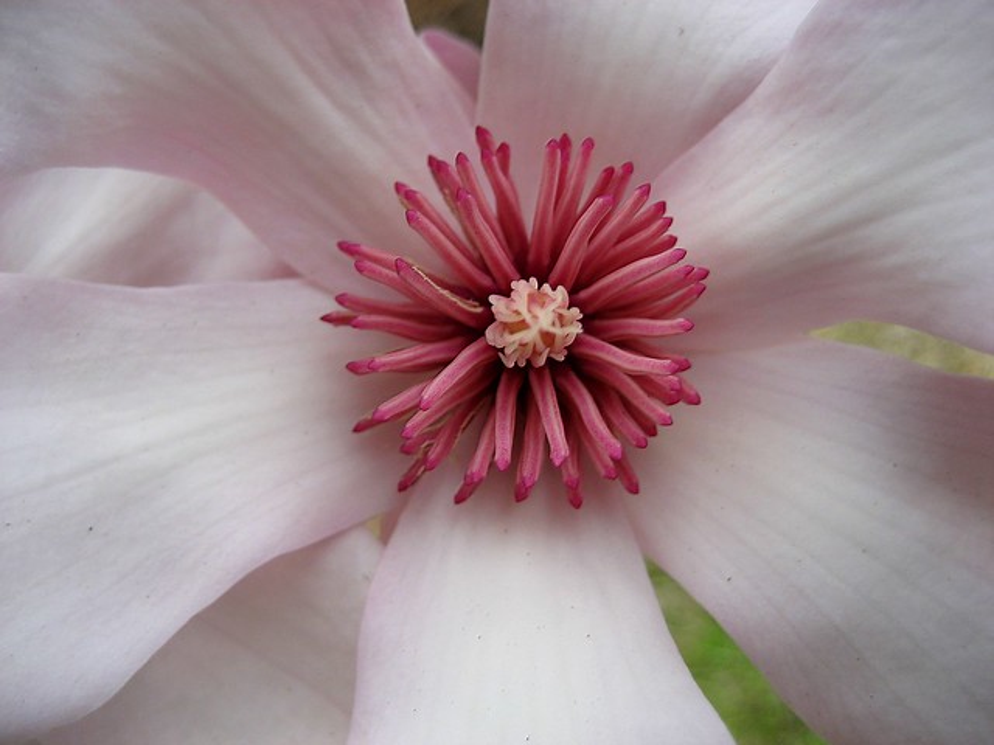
(1) Does the ring of stamens fit in 8 cm of space side to side? (Y/N)
Solution: Y
(2) Give me the depth of the white pistil cluster. Tell me briefly.
Solution: That's 15.4 cm.
